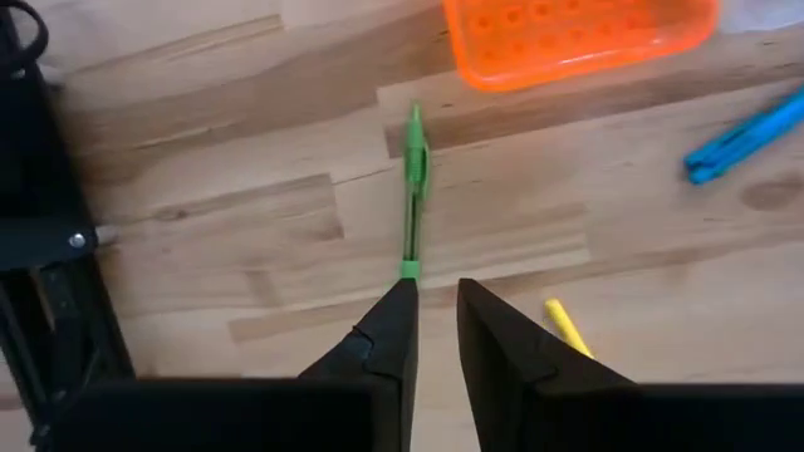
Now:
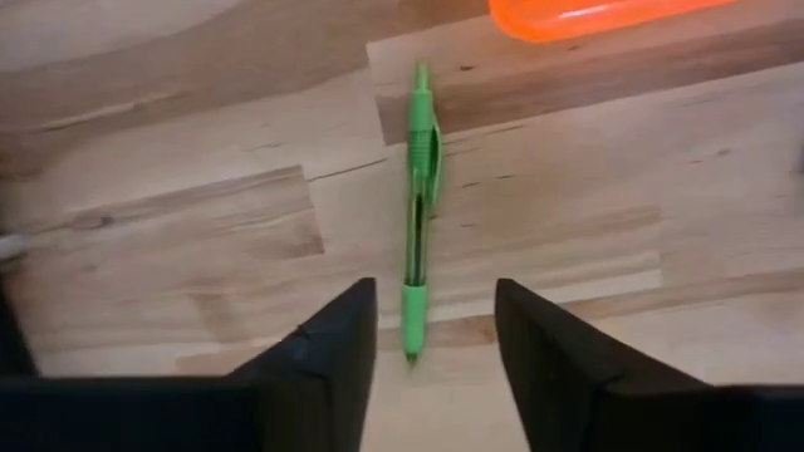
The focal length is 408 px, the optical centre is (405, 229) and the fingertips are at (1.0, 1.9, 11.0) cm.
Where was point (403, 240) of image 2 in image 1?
[401, 228]
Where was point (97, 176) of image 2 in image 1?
[176, 181]
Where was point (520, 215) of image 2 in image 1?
[486, 209]
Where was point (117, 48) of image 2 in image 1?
[196, 90]
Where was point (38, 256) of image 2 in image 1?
[129, 241]
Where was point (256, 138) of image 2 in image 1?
[295, 154]
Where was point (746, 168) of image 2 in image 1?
[644, 175]
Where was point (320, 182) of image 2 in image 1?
[343, 185]
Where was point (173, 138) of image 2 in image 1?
[236, 153]
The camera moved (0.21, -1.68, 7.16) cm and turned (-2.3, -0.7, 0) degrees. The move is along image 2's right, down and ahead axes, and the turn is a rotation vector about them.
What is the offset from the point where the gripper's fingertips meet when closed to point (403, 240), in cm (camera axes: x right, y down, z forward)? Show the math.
Same point in image 1: (401, 228)
Lens distortion: small
Corrected for the turn = (401, 228) rotated by (2.3, 0.7, 0) degrees = (406, 212)
Shift in y = 212 − 240 = -28 px
Pixels from centre = 212 − 229 = -17 px
Depth = (focal length × move down − pixels from centre × move ahead) / shift = (408 × (-1.68) − (-17) × 7.16) / (-28) = (-685.44 − (-121.72)) / (-28) = -563.72 / (-28) = 20.1 cm
Right of the camera = (x − centre x) × depth / focal length = (403 − 405) × 20.1 / 408 = -0.1 cm
Down from the camera = (y − centre y) × depth / focal length = (240 − 229) × 20.1 / 408 = 0.5 cm
From the fingertips = (right, down, depth) − fingertips = (-0.1, 0.5, 20.1) − (1.0, 1.9, 11.0) = (-1.1, -1.4, 9.1) cm
Between the fingers? no
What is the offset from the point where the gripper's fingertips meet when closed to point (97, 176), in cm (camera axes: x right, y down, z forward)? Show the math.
Same point in image 1: (176, 181)
Lens distortion: small
Corrected for the turn = (176, 181) rotated by (2.3, 0.7, 0) degrees = (181, 165)
Shift in x = 181 − 97 = 84 px
Pixels from centre = 181 − 405 = -224 px
Depth = (focal length × move right − pixels from centre × move ahead) / shift = (408 × 0.21 − (-224) × 7.16) / 84 = (85.68 − (-1603.84)) / 84 = 1689.52 / 84 = 20.1 cm
Right of the camera ≈ -15.4 cm
Down from the camera ≈ -2.7 cm
From the fingertips = (right, down, depth) − fingertips = (-15.4, -2.7, 20.1) − (1.0, 1.9, 11.0) = (-16.4, -4.6, 9.1) cm
Between the fingers? no
